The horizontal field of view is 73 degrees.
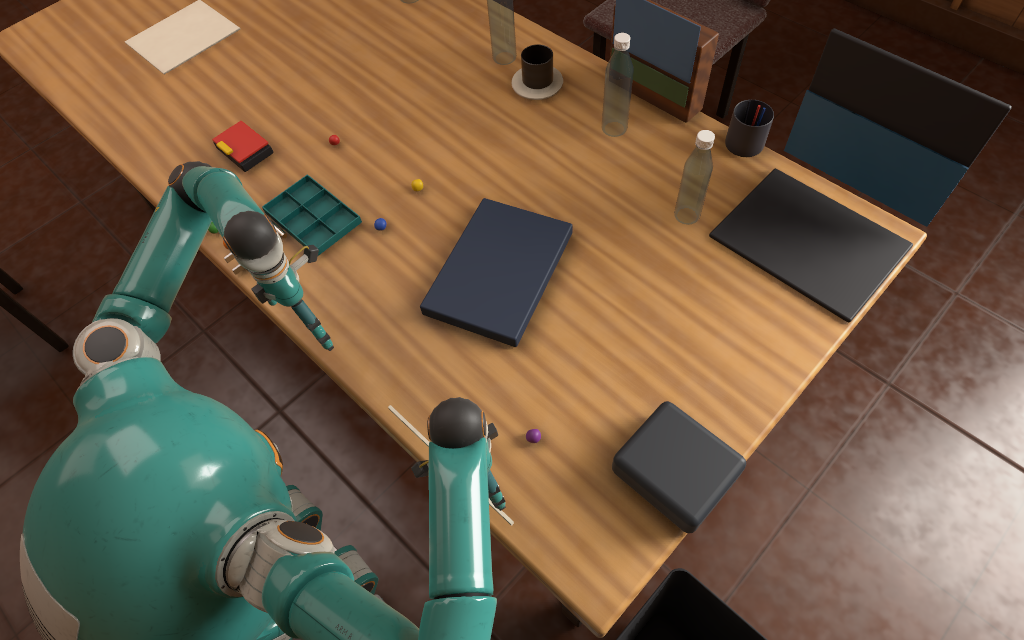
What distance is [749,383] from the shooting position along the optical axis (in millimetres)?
1330

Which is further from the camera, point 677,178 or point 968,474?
point 968,474

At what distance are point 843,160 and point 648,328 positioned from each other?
56.5cm

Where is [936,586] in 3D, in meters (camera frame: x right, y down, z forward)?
(1.121, 0.704, 1.820)

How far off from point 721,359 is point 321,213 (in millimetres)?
957

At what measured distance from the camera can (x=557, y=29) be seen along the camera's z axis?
10.272 feet

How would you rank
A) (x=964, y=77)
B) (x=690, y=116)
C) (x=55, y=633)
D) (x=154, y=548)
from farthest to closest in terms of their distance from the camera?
(x=964, y=77), (x=690, y=116), (x=55, y=633), (x=154, y=548)

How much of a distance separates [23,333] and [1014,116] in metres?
3.777

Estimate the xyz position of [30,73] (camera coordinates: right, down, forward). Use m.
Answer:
(-1.376, -0.704, 1.969)

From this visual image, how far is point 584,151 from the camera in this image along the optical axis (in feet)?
5.507

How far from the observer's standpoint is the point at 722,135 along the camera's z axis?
5.508 feet

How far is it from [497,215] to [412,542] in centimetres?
99.5

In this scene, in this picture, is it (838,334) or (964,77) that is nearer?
(838,334)

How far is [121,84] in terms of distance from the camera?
1.919 metres

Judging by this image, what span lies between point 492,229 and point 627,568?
29.71 inches

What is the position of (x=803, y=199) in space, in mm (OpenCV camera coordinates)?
(653, -270, 1543)

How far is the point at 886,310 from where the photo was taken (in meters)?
2.265

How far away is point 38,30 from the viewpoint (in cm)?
207.6

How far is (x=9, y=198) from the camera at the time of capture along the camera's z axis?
2777mm

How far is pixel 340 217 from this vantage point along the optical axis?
5.279 ft

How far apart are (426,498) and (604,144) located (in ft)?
3.675

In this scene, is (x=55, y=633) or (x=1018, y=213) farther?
(x=1018, y=213)

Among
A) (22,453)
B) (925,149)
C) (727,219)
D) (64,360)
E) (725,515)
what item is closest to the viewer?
(925,149)
